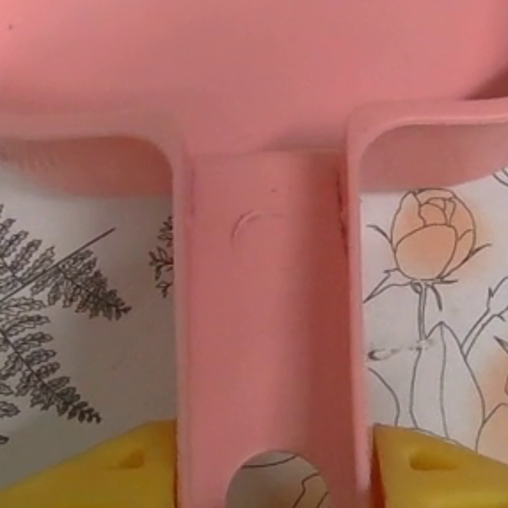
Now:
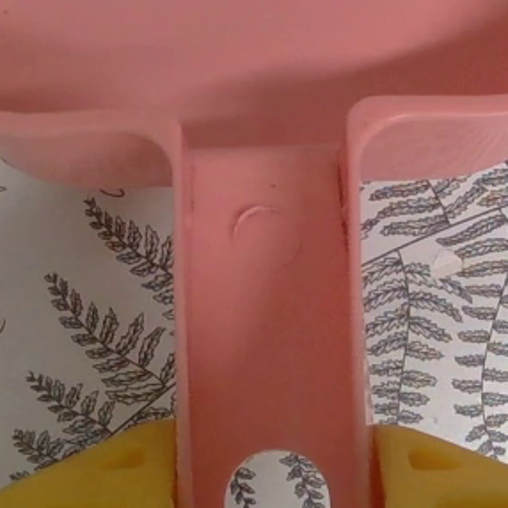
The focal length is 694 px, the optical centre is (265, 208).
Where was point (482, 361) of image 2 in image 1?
out of view
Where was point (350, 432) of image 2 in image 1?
on the gripper
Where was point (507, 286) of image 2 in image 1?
out of view
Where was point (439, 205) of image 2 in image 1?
out of view
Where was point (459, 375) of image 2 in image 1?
out of view
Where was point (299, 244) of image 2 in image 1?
moved
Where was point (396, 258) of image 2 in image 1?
out of view
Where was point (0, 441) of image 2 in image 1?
out of view
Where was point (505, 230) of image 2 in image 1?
out of view
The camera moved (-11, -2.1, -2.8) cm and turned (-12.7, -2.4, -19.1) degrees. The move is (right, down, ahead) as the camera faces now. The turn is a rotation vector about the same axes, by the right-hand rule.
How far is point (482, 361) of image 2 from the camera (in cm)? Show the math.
Match in image 1: out of view, so can't triangulate
Estimated depth: about 15.0 cm
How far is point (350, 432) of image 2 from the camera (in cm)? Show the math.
Match in image 1: it moves with the camera, so can't triangulate
Estimated depth: about 8.8 cm
